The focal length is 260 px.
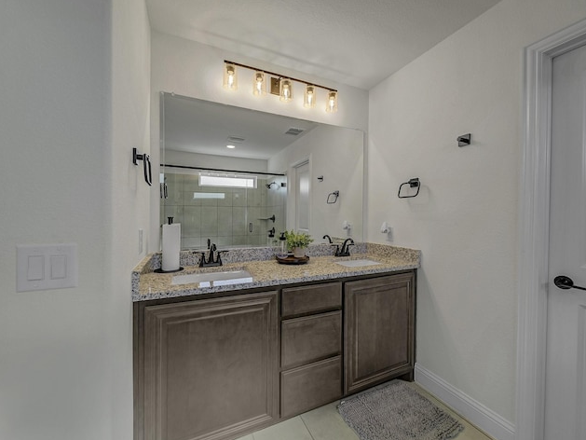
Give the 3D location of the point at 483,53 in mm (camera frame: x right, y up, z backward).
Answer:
(1170, 1019, -1602)

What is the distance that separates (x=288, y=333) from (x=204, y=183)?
1232mm

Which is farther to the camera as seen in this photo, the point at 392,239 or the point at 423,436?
the point at 392,239

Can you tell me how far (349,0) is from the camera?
1514 millimetres

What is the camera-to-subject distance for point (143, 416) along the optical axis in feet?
4.08

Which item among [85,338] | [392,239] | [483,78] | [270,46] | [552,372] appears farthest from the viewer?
[392,239]

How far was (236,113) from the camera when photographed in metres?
2.06

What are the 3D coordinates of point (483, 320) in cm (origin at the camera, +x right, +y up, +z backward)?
(116, -61, -160)

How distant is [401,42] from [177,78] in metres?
1.61

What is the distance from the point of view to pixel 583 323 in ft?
4.11

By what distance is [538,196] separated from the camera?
134 centimetres

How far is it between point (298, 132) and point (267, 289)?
1416mm

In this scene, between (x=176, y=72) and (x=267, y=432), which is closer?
(x=267, y=432)

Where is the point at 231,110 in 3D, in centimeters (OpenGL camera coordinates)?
(-48, 85, -204)

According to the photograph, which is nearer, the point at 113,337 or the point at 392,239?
the point at 113,337

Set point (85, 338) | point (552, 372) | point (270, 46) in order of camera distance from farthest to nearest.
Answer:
1. point (270, 46)
2. point (552, 372)
3. point (85, 338)

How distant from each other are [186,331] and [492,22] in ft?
8.03

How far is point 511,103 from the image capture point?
1460 mm

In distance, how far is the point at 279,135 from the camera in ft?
7.34

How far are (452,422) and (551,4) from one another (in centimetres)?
236

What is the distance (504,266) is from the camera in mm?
1494

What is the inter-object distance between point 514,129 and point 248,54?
184cm

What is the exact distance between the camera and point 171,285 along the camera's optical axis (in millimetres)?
1360
